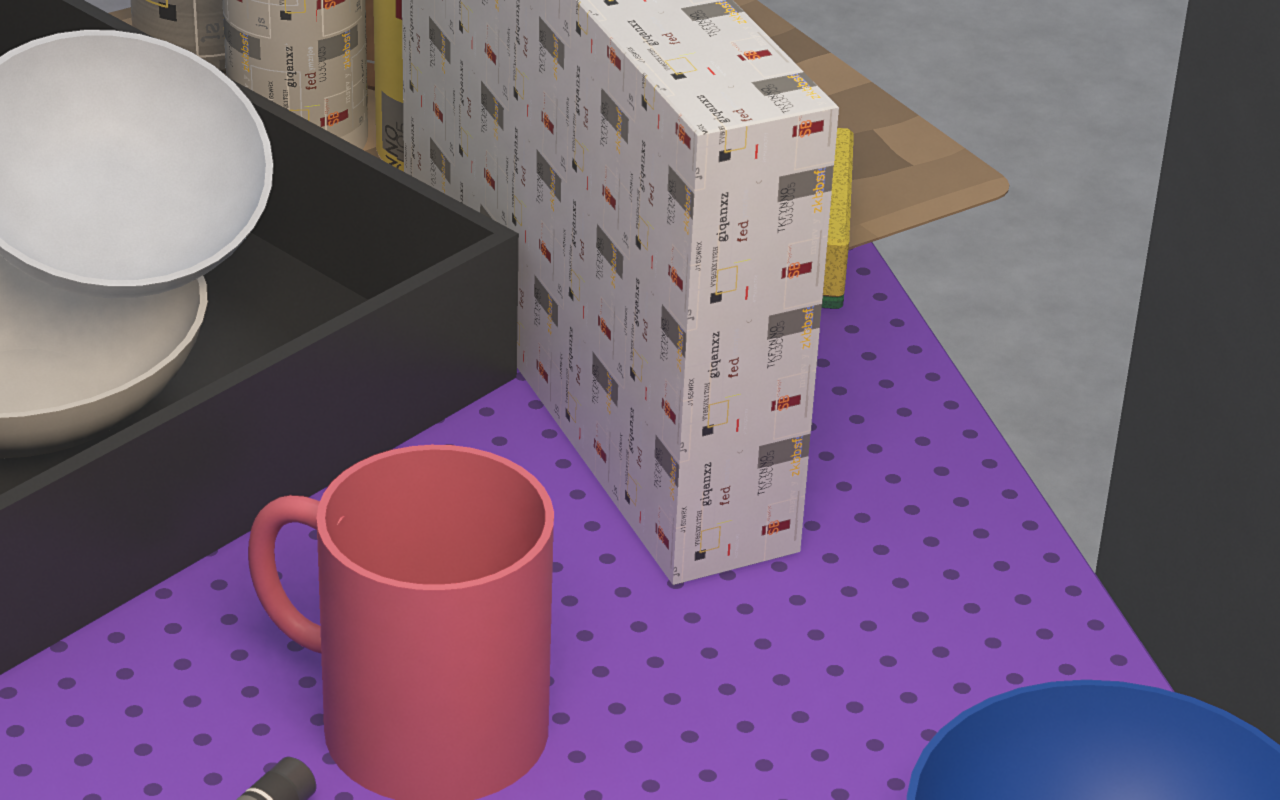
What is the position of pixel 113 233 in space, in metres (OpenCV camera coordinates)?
(-0.227, -0.072, 1.260)

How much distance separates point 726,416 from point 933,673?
129 millimetres

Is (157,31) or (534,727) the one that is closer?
(534,727)

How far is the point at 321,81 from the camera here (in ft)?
4.58

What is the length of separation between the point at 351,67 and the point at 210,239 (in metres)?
0.18

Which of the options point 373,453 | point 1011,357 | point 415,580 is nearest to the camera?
point 415,580

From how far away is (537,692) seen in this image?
3.503 ft

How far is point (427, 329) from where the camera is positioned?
48.21 inches

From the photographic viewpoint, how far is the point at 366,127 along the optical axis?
1.44m

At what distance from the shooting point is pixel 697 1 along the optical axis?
1.13 m

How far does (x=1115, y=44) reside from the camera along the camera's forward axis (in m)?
3.50

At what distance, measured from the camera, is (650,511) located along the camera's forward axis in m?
1.18

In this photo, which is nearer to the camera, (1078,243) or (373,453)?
(373,453)

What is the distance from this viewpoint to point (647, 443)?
1165 mm

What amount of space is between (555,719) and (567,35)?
0.27 meters

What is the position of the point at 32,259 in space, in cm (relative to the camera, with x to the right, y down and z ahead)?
(-24.9, -5.7, 119.6)

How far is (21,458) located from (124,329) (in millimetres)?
86
